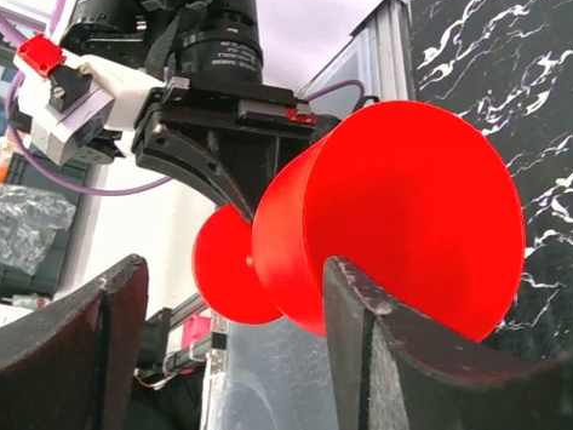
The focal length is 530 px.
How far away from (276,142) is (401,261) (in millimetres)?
156

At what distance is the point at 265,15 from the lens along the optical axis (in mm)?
796

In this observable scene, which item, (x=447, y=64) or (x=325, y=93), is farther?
(x=325, y=93)

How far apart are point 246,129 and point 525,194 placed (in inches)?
11.38

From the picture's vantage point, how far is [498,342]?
457 millimetres

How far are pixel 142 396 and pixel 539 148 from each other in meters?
0.909

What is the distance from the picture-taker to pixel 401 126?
17.8cm

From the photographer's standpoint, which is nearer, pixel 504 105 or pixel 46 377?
pixel 46 377

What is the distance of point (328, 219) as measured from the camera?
0.169 meters

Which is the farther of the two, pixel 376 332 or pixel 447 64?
pixel 447 64

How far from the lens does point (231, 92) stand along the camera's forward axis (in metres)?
0.296

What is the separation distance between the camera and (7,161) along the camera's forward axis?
7.818 feet

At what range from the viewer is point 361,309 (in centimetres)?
9.9

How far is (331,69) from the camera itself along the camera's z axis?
2.868 ft

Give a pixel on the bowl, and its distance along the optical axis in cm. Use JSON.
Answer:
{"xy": [401, 208], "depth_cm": 18.1}

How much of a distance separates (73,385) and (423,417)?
0.057 meters

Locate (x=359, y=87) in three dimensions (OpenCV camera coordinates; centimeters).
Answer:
(10.6, -18.7, 77.2)

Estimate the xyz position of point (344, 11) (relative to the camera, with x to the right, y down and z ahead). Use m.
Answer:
(0.087, -0.306, 0.786)
